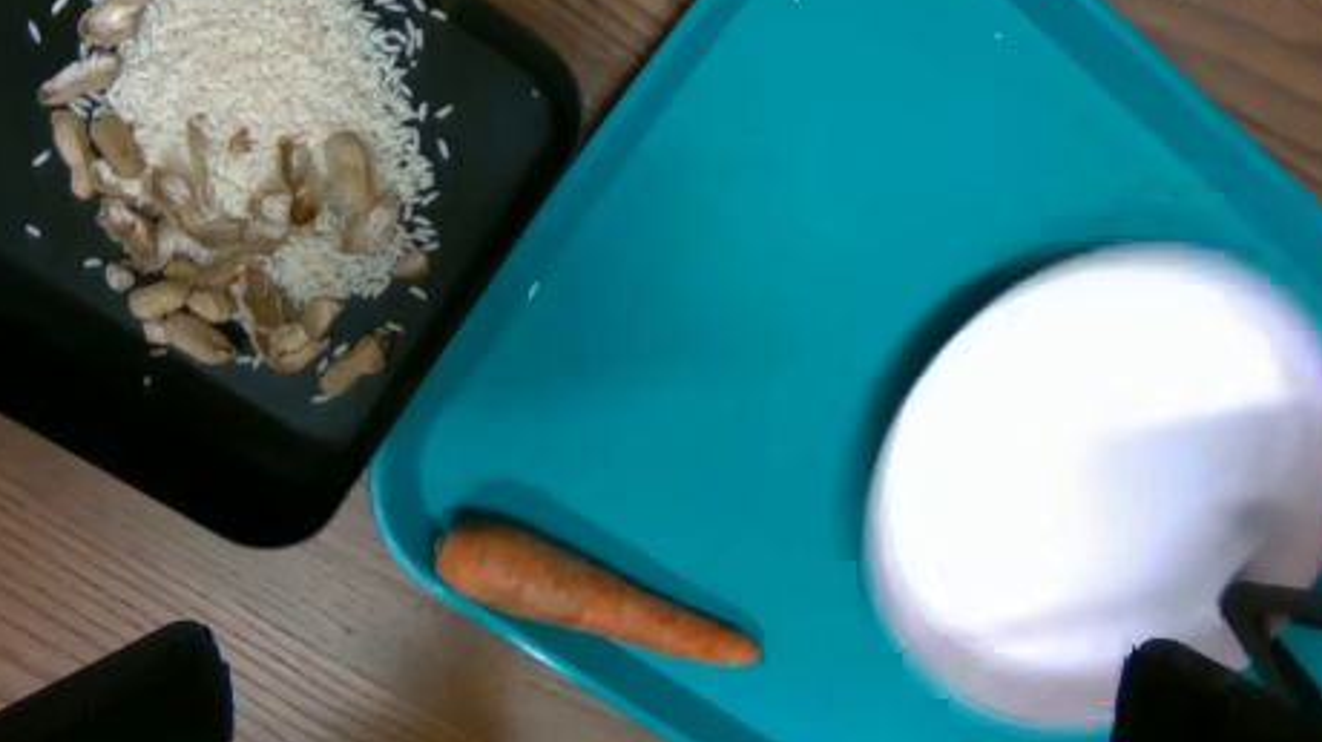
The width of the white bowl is 7.6 inches.
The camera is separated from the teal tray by 12.8 inches.
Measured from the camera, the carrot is 12.5 inches away.
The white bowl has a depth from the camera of 14.0 inches.
